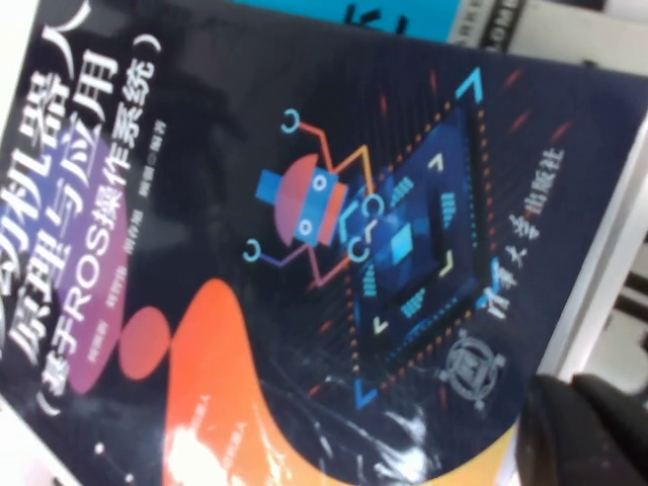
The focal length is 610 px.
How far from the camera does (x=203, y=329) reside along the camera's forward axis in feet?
0.614

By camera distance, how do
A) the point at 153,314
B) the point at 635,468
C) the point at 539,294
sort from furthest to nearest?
the point at 153,314
the point at 539,294
the point at 635,468

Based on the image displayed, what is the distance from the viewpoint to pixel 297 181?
6.64 inches

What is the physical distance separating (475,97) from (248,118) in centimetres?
6.7

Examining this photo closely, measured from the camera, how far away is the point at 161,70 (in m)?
0.201

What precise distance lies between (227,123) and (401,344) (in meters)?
0.084

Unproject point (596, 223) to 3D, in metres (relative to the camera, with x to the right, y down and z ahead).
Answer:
(0.058, -0.007, 0.131)

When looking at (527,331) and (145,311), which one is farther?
(145,311)

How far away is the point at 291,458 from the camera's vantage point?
6.71 inches

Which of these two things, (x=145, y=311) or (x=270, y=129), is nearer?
(x=270, y=129)

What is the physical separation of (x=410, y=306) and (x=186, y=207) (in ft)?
0.264

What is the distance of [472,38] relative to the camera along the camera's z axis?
16.1cm

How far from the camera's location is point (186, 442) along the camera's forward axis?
191mm

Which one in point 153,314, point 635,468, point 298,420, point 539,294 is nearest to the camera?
point 635,468

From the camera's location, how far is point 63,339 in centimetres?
22.7

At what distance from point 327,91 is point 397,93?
0.021 meters

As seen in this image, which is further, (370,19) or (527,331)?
(370,19)

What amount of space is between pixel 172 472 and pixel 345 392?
7.1 centimetres

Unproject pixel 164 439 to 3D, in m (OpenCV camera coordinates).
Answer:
(-0.050, 0.058, 0.196)

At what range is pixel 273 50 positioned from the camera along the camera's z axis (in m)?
0.175

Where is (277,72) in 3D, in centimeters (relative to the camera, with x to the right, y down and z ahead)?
(-1.2, -5.2, 17.4)

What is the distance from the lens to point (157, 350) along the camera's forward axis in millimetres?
198

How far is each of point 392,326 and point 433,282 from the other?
16 mm
